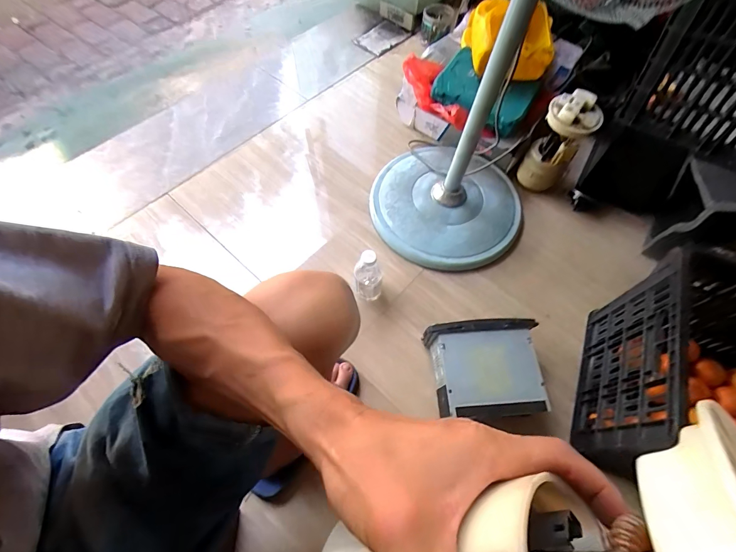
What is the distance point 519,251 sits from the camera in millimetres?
888

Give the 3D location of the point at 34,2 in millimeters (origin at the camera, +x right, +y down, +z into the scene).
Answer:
(-1388, -1140, 1466)

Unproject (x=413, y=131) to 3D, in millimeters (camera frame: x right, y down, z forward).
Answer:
(135, -427, 1038)

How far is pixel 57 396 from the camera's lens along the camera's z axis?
26.4cm

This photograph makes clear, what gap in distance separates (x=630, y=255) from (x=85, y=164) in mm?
1434

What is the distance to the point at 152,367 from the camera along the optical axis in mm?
344

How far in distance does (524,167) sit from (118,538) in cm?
101.7

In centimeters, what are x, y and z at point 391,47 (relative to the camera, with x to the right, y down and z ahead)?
(8.0, -77.8, 119.5)

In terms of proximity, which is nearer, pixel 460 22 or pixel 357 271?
pixel 357 271

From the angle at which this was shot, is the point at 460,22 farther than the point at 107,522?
Yes

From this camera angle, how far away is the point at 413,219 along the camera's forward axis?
0.867 metres

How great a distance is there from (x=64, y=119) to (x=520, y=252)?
1.344m

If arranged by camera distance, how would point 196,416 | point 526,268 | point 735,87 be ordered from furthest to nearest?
point 526,268 → point 735,87 → point 196,416

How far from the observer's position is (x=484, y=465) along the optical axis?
6.54 inches

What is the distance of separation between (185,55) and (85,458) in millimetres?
1384

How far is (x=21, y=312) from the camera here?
0.677ft

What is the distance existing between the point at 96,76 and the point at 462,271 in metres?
1.443

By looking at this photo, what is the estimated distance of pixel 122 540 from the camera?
0.321 metres

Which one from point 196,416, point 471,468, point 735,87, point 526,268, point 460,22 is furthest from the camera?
point 460,22

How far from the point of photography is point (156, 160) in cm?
97.4

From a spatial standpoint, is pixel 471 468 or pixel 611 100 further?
pixel 611 100

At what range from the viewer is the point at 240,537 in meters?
0.611

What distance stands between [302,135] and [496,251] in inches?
27.40
